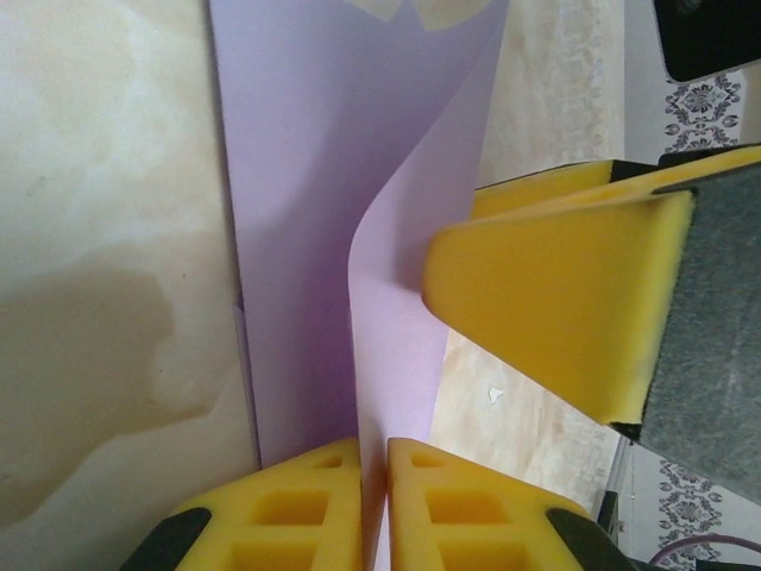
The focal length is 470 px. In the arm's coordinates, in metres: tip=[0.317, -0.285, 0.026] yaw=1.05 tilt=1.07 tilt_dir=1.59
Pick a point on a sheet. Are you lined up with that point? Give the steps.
Sheet: at (310, 179)
Where the gripper would land if lowered straight down: (324, 448)
Error right in the image ≈ -0.010 m
Error up in the image ≈ 0.055 m
Image right, in the arm's axes = (cos(yaw), sin(yaw)) = (cos(1.05), sin(1.05)) = (0.498, 0.867)
Image up, in the arm's axes = (-sin(yaw), cos(yaw)) = (-0.867, 0.498)
Move = error right · image right + error up · image up = -0.010 · (0.498, 0.867) + 0.055 · (-0.867, 0.498) = (-0.053, 0.019) m
Goal = tip + move = (0.317, -0.285) + (-0.053, 0.019) = (0.264, -0.266) m
Length of the move = √((-0.053)² + 0.019²) = 0.056 m
Lined up (within 0.02 m)? 0.056 ≥ 0.02, so no
